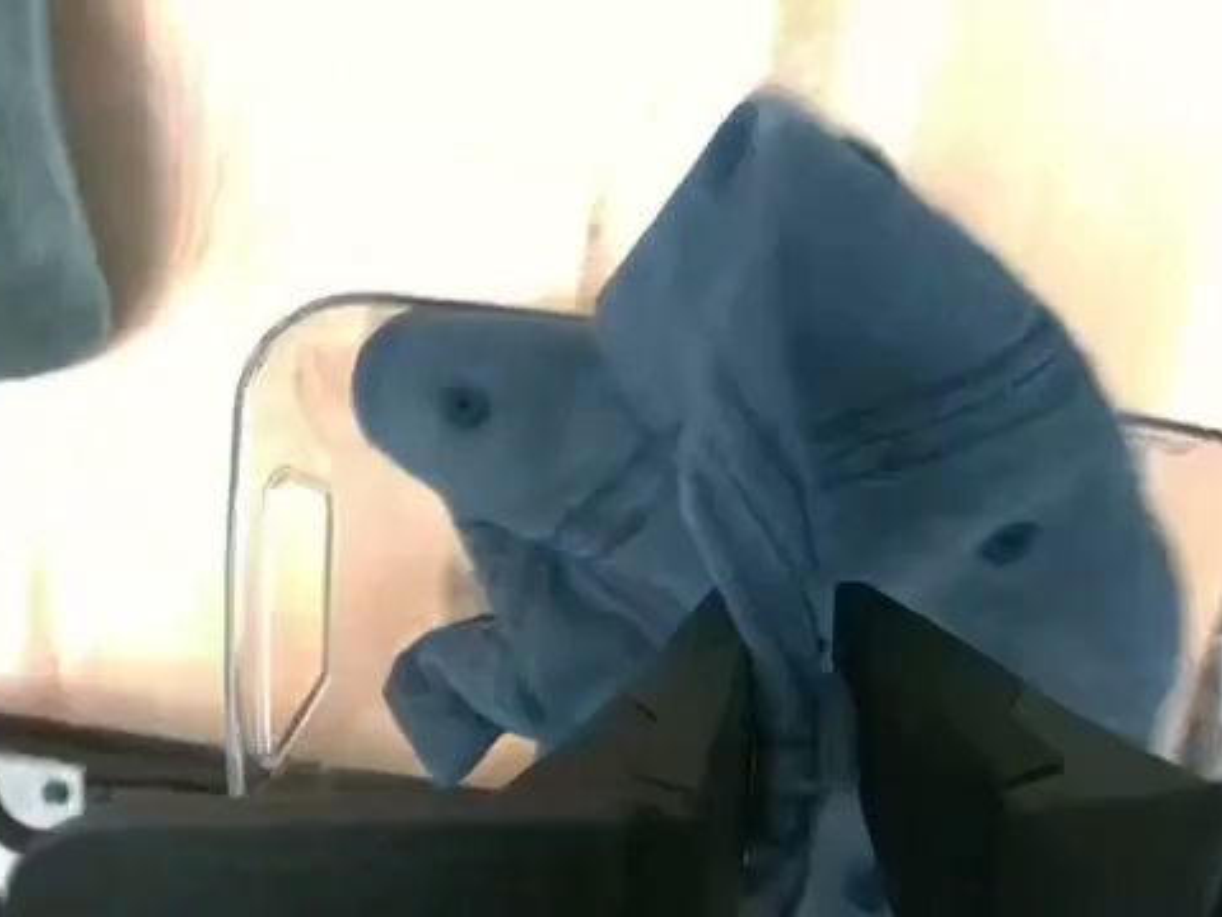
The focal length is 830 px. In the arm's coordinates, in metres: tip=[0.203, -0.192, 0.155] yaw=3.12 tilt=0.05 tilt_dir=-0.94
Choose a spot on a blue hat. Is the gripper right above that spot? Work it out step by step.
Blue hat: pixel (851, 485)
Where the gripper would land: (779, 610)
Gap right in the picture ≈ 0.011 m
Gap up in the picture ≈ 0.011 m
Picture right, in the arm's axes = (cos(yaw), sin(yaw)) = (cos(3.12), sin(3.12)) = (-1.000, 0.022)
Picture up, in the arm's axes = (-sin(yaw), cos(yaw)) = (-0.022, -1.000)
Move = gap right × picture right + gap up × picture up = 0.011 × (-1.000, 0.022) + 0.011 × (-0.022, -1.000) = (-0.011, -0.011) m
Target = tip + move = (0.203, -0.192) + (-0.011, -0.011) = (0.192, -0.203) m
Length of the move = √((-0.011)² + (-0.011)²) = 0.016 m
Lined up (within 0.02 m)? 0.016 < 0.02, so yes
